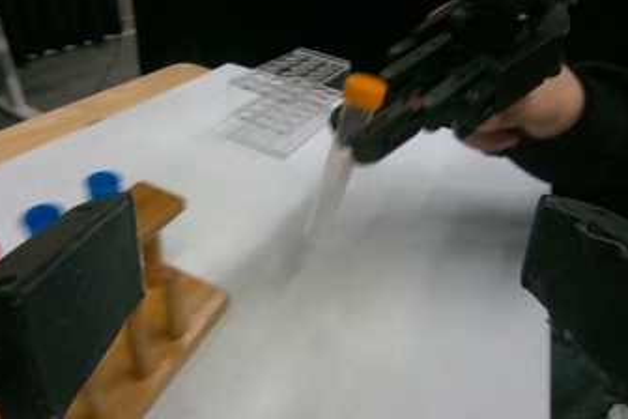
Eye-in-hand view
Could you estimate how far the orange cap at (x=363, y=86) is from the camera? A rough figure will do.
20 cm.
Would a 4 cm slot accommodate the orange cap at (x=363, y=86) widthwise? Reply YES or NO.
YES
